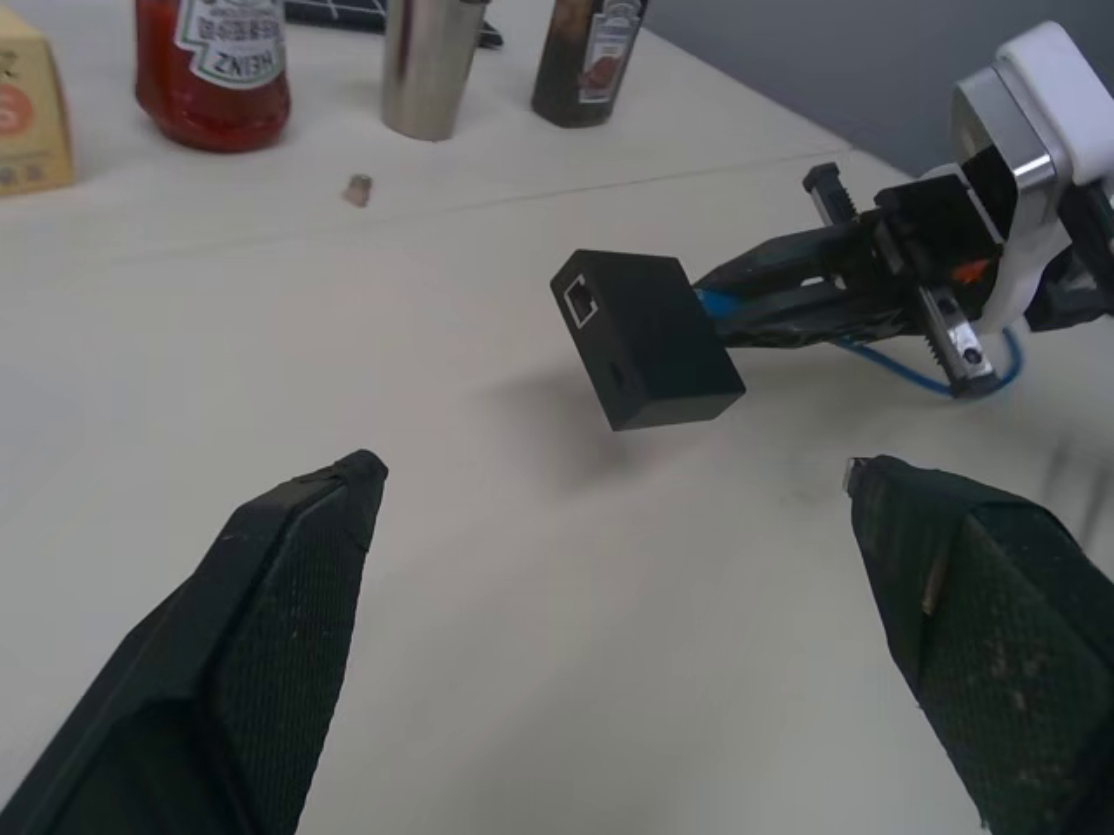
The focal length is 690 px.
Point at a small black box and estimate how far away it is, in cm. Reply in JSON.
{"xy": [646, 336], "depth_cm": 20.6}
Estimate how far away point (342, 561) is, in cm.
8.6
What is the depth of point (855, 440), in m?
0.293
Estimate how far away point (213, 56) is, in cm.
29.7
